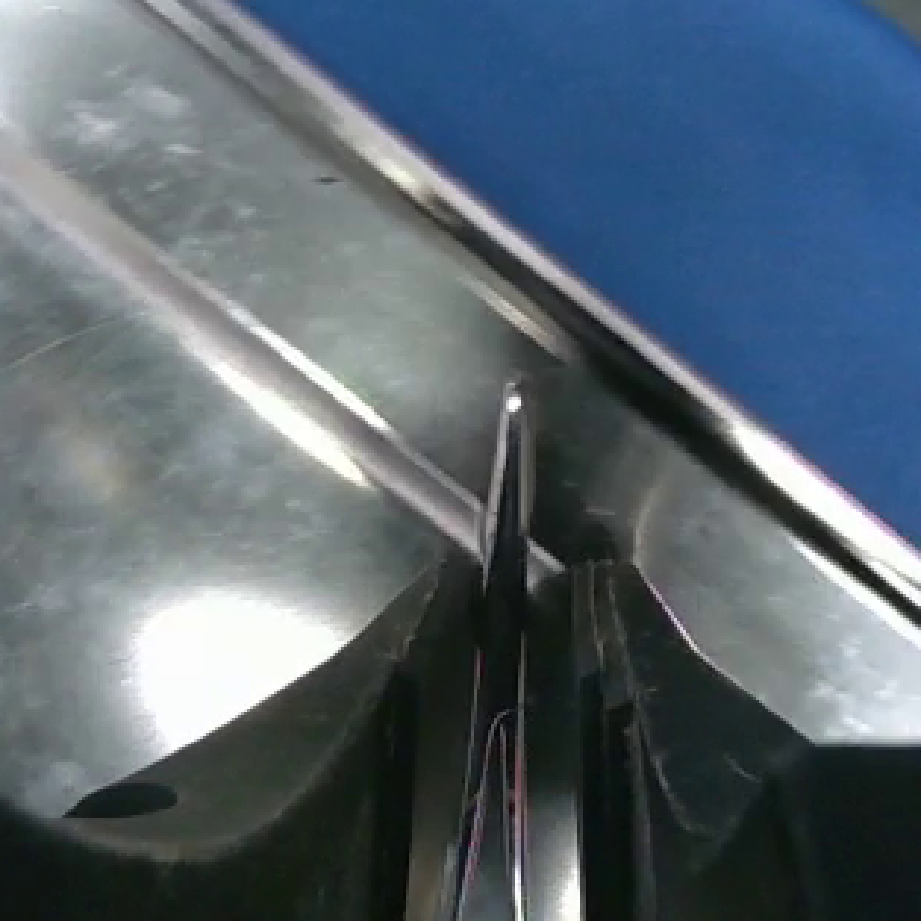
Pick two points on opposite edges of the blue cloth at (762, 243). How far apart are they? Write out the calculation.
Actual size ≈ 4.7 cm
Edges: (686, 354), (905, 41)
Apparent size = √((905 − 686)² + (354 − 41)²) = 382 px
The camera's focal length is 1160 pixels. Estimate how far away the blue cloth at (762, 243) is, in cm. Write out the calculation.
Depth = focal length × actual size / apparent size = 1160 × 4.7 / 382 = 14.3 cm
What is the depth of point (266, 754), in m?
0.08
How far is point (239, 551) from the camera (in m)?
0.15
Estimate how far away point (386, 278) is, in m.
0.15
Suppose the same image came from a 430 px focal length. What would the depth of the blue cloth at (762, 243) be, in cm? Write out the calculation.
Depth = focal length × actual size / apparent size = 430 × 4.7 / 382 = 5.3 cm
